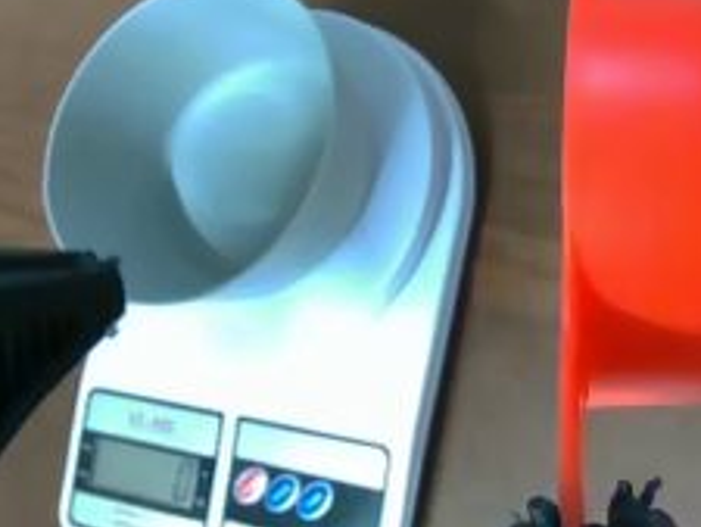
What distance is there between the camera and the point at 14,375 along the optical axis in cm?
26.6

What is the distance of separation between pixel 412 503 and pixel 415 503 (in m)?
0.013

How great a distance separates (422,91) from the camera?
37.2cm

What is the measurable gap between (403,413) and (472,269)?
6.2 centimetres

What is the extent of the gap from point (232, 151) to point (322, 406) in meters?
0.105

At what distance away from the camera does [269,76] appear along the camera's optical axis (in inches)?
15.73

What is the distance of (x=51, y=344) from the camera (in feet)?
0.885

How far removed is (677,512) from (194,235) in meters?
0.206

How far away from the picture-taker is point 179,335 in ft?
1.363

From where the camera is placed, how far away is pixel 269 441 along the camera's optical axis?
387mm

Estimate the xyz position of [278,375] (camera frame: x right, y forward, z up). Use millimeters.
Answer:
(-24, 388, -41)

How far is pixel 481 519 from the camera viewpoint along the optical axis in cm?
35.9

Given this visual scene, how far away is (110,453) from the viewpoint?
426 millimetres

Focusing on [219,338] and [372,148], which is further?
[219,338]

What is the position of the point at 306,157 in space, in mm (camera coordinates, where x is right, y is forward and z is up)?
(-14, 386, 39)

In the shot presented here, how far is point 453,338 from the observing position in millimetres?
381

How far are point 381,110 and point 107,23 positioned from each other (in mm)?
202

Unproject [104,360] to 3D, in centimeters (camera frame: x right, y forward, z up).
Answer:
(-9.5, 43.3, -3.8)

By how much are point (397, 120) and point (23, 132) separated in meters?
0.233
